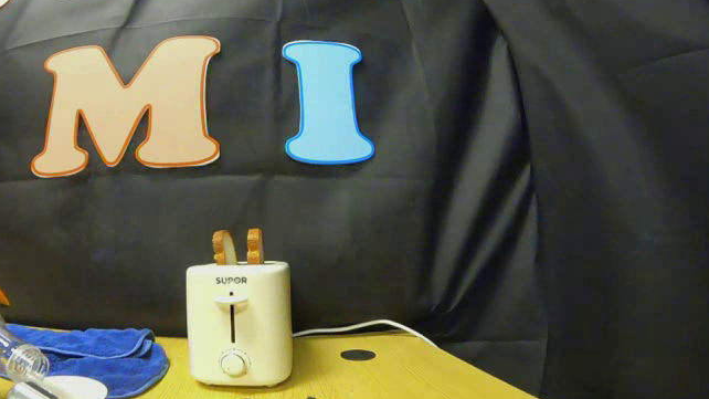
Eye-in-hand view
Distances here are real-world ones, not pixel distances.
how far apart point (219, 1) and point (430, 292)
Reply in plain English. Just about 34.8 in.
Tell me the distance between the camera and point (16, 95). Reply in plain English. Depth: 18.8 in.
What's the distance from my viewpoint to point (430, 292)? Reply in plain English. The depth is 27.5 in.
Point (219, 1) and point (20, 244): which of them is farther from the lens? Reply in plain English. It would be point (219, 1).
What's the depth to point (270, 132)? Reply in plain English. Looks like 26.1 in.
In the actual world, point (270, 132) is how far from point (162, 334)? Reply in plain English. Somewhere around 20.2 in.
